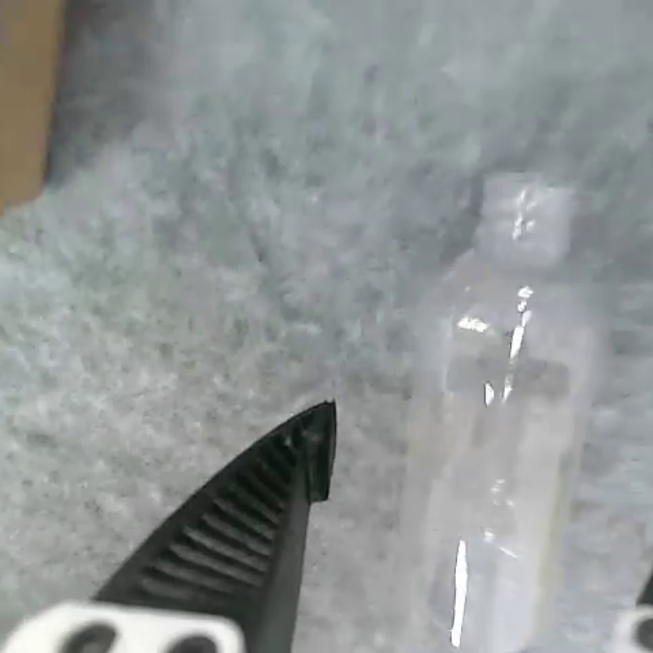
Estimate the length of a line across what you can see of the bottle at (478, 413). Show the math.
Real span ~ 4.8 cm
Opposite edges: (410, 408), (585, 423)
Span in pixels = sqrt((585 - 410)**2 + (423 - 408)**2) = 176 px
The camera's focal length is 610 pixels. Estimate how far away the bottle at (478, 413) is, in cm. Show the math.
Depth = focal length * real span / span in pixels = 610 * 4.8 / 176 = 16.6 cm
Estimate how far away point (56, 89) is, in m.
0.13
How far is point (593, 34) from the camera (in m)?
0.13
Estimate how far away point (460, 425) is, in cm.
16.8
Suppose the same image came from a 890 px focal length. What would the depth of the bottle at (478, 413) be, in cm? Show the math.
Depth = focal length * real span / span in pixels = 890 * 4.8 / 176 = 24.3 cm
